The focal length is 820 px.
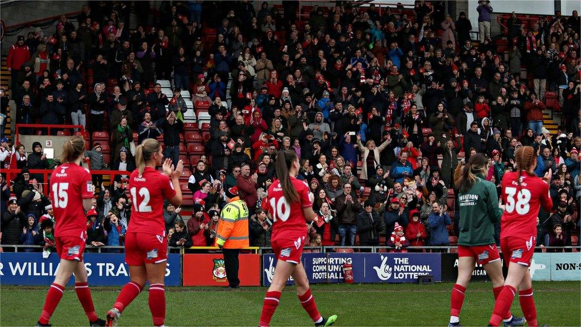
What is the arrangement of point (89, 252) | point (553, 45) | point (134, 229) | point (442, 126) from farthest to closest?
point (553, 45) → point (442, 126) → point (89, 252) → point (134, 229)

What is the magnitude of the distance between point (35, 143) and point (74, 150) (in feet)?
37.3

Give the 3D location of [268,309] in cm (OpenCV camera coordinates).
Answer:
(-26, 172, 961)

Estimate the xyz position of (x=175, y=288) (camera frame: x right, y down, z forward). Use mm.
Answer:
(-2444, 2636, 17312)

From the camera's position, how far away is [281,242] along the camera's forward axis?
975 cm

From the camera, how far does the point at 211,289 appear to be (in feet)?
55.4

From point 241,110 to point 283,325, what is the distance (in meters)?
13.1

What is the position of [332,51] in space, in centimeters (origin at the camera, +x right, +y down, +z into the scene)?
(138, -363, 2662)

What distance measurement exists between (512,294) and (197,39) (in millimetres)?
18268

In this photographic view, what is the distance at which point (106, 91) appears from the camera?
23.4 m

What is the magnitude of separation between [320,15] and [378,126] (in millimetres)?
6288

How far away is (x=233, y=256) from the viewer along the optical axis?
16531mm

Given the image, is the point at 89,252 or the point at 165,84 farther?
the point at 165,84

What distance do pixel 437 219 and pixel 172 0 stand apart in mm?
12479

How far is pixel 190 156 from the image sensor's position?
23.2 metres

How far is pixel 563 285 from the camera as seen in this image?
18906 millimetres

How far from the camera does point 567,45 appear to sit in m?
30.3

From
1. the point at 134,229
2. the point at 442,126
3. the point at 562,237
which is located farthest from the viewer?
the point at 442,126

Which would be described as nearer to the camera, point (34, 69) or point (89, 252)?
point (89, 252)

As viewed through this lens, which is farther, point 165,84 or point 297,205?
point 165,84

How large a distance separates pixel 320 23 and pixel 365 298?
15.0 meters

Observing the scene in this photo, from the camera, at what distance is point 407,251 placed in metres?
19.8

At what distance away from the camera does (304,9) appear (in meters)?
31.4
